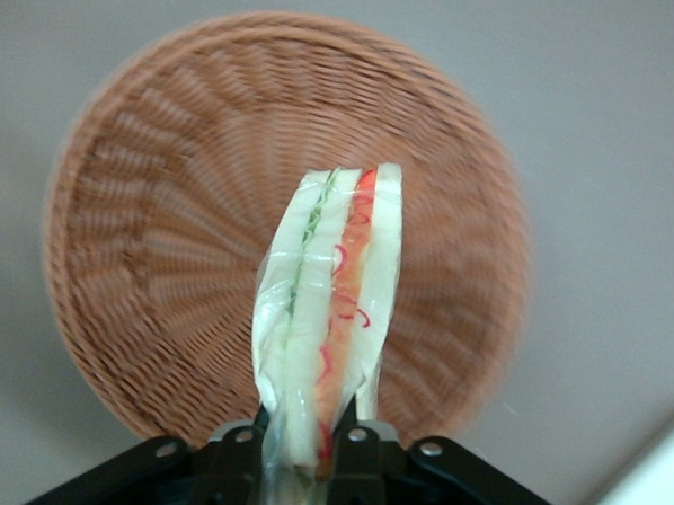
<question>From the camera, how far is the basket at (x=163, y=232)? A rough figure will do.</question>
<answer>Roughly 31 cm.</answer>
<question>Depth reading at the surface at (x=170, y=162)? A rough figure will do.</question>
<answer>Roughly 30 cm.</answer>
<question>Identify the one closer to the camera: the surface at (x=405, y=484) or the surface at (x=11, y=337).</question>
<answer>The surface at (x=405, y=484).</answer>
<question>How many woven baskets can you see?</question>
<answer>There is one woven basket.</answer>
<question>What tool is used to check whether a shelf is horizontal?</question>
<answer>A spirit level</answer>
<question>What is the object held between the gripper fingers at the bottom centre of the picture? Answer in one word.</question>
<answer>Sandwich</answer>
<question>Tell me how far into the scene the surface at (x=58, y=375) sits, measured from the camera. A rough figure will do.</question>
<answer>Roughly 35 cm.</answer>
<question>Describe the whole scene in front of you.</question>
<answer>A wrapped sandwich with white bread and green, white and orange-red layers is held in a black gripper. Behind it is a round brown wicker basket on a plain grey surface. The view is slightly blurred.</answer>
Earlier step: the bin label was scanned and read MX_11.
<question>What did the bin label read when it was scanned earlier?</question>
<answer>The bin label read MX_11.</answer>
